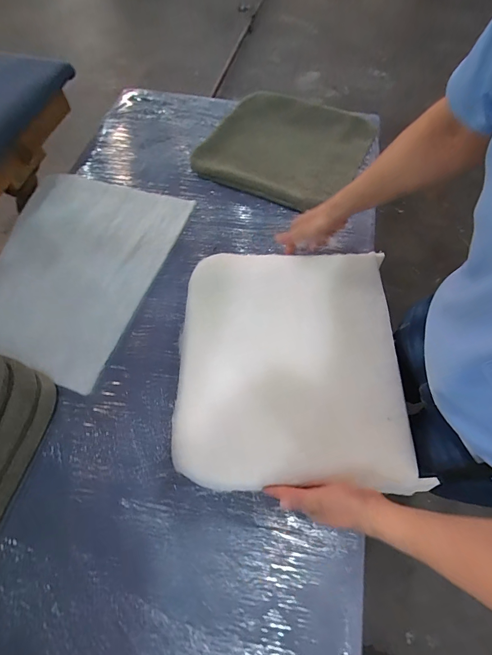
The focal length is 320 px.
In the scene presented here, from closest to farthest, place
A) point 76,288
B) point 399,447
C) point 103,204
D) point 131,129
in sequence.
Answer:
point 399,447, point 76,288, point 103,204, point 131,129

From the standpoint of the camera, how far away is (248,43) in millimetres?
2180

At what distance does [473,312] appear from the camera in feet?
1.031

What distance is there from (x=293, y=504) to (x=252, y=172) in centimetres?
83.6

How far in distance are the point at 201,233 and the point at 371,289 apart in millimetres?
449

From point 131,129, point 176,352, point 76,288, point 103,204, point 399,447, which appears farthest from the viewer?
point 131,129

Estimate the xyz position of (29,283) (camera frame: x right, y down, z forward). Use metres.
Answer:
(-0.498, -0.102, 0.744)

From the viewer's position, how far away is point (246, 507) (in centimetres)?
55.1

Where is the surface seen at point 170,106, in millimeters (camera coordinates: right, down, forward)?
(-253, -740, 1084)

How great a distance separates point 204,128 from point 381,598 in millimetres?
1590

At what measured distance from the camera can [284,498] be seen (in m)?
0.471

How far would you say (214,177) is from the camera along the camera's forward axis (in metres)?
0.913

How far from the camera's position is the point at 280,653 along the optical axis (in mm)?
466

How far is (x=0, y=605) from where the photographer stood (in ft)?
1.623

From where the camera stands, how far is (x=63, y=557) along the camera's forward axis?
1.720ft

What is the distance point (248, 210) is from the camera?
2.854 ft

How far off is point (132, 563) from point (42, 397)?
13.02 inches

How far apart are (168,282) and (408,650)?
126.4 centimetres

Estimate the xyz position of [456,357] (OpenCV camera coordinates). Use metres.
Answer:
(0.217, 0.031, 0.333)

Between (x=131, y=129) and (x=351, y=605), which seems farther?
(x=131, y=129)

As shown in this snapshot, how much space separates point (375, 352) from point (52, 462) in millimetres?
618

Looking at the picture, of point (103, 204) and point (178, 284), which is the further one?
point (103, 204)
